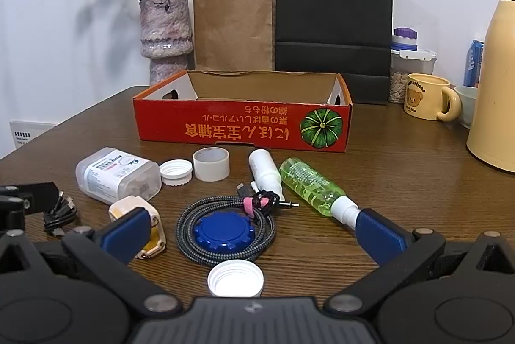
Q: With the photo rotated by one half turn, is the round blue lid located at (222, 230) to the right or left of the small white bottle located at (111, 175)?
A: Left
Q: If a tool sweeps the small white bottle located at (111, 175) rightward in the camera image, does the small white bottle located at (111, 175) get closer to the round blue lid?
A: Yes
Q: Sorting by position in the frame with the lowest in the image listed first, which of the round blue lid or the small white bottle located at (111, 175) comes first?
A: The round blue lid
